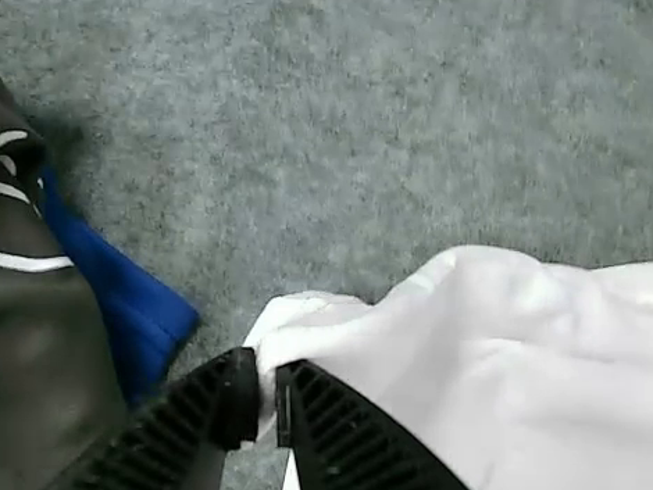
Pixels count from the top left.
Operator: Depth check: which is nearer the camera, point (503, 390) or point (395, 217)?
Robot: point (503, 390)
Operator: distance from camera to point (638, 104) (inches)?
Robot: 9.3 inches
Operator: Checking: how far is point (503, 390) from point (150, 79) (inches)?
Robot: 6.7 inches
Operator: What is the distance between the camera and point (150, 79) (inches)?
Robot: 9.7 inches
Operator: Distance of point (632, 17) from the lens (inches)?
Robot: 9.8 inches
Operator: Report the depth value at point (217, 42). Report lengths in inches.
Robot: 9.8 inches
Operator: Please estimate how far point (217, 42) lies from point (638, 104). Report lengths in inches.
Robot: 6.2 inches
